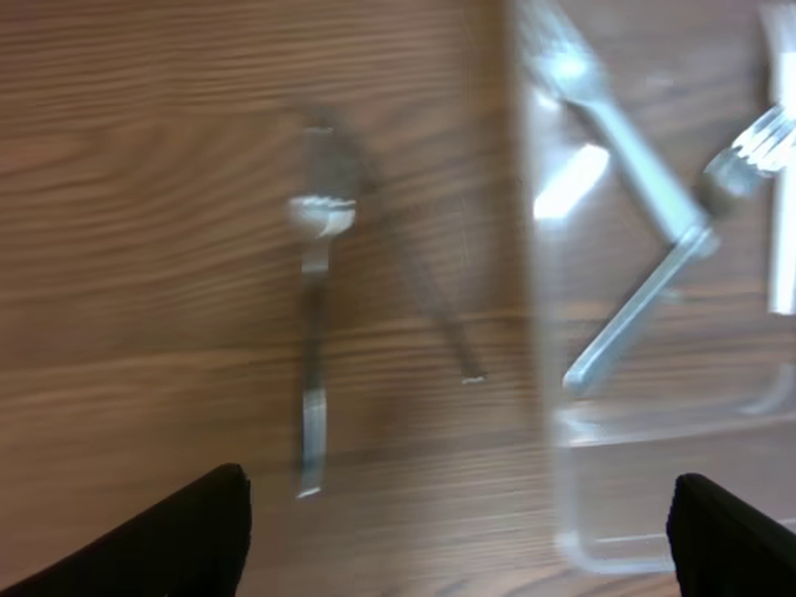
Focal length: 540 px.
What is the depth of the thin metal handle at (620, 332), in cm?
31.0
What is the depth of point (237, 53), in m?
0.28
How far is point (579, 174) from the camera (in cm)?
30.0
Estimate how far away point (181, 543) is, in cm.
7.2
